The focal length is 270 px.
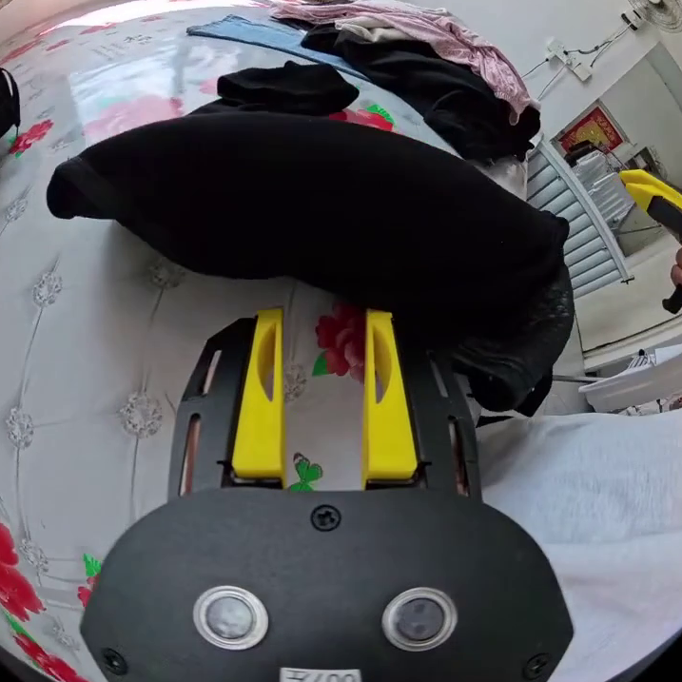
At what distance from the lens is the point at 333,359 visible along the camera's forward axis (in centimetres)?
25.7

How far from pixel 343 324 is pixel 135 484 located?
24.2cm

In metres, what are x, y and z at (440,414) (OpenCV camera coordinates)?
(0.031, 0.023, 0.080)

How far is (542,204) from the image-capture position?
157.2 cm

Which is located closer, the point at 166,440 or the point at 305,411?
the point at 166,440

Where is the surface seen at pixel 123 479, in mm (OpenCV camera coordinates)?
(-172, 118, 157)

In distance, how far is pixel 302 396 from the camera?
0.236 m

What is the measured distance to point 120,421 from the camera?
169mm

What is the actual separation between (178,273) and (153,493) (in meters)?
0.195

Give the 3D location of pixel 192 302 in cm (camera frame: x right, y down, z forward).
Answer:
(-13.4, -3.2, 21.8)

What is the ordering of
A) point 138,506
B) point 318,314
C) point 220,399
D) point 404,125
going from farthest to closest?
point 404,125 > point 318,314 > point 138,506 > point 220,399

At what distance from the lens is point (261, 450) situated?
68mm

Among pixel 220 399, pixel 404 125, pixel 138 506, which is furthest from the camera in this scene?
pixel 404 125

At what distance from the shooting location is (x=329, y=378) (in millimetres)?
250

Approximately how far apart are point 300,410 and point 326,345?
0.066 m

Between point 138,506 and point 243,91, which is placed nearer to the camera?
point 138,506

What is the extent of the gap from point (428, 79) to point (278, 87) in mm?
466

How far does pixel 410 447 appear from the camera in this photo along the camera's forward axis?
72mm

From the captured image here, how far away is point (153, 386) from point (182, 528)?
186mm

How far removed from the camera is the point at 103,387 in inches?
6.61

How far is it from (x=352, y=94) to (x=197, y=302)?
0.466 m

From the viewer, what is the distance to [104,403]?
165 millimetres

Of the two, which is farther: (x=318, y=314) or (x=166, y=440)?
(x=318, y=314)
